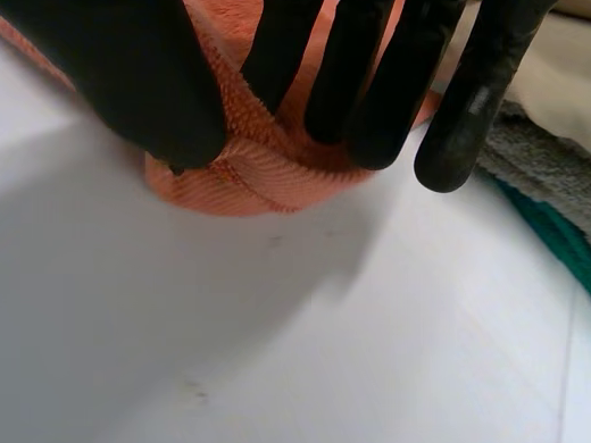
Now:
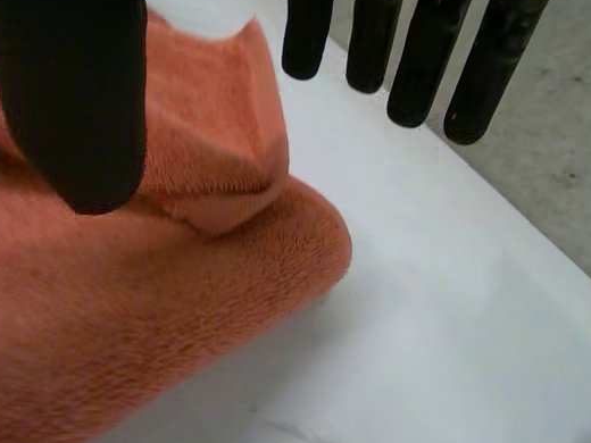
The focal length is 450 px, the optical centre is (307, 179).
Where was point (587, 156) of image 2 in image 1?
out of view
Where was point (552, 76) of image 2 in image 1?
out of view
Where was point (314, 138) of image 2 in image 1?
out of view
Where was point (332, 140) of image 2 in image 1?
out of view
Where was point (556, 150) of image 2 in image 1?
out of view
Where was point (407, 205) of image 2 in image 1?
out of view
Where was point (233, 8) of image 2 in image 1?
out of view
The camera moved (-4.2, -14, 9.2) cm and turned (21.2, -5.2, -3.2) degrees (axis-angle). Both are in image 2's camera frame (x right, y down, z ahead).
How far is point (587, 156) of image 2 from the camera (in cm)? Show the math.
In image 1: out of view, so can't triangulate
Depth by eye: about 54.6 cm
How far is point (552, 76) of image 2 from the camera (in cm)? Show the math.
In image 1: out of view, so can't triangulate
Depth by eye: about 56.1 cm
